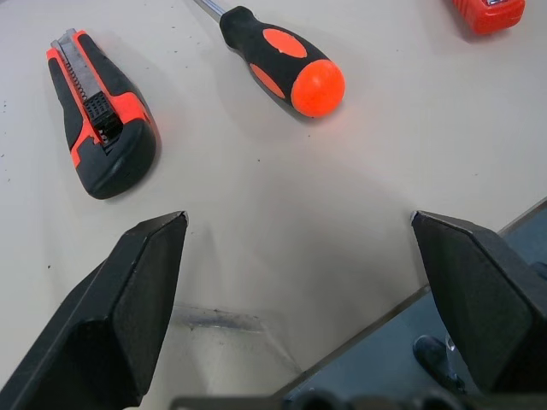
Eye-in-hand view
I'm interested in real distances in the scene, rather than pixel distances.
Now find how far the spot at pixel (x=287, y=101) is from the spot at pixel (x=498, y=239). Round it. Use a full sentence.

The vector from the spot at pixel (x=498, y=239) to the spot at pixel (x=287, y=101) has a length of 9 cm.

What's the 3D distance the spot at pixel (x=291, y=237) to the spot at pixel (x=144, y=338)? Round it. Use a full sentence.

Measured in 3D, the distance from the spot at pixel (x=291, y=237) to the spot at pixel (x=144, y=338) is 6 cm.

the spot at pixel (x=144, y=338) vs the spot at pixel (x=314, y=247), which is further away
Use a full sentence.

As for the spot at pixel (x=144, y=338) and the spot at pixel (x=314, y=247), the farther away is the spot at pixel (x=314, y=247).

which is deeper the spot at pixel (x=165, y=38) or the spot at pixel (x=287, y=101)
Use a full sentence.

When the spot at pixel (x=165, y=38) and the spot at pixel (x=287, y=101) are compared by camera distance, the farther is the spot at pixel (x=165, y=38).

